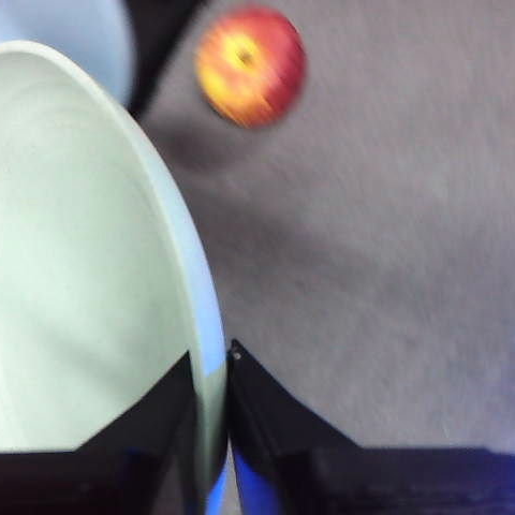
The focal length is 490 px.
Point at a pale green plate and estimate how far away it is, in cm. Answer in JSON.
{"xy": [67, 289], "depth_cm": 19.3}
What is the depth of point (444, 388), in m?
0.29
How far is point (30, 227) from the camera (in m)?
0.20
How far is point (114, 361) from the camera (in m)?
0.18
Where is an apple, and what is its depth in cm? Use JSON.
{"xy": [250, 54], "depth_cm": 30.6}
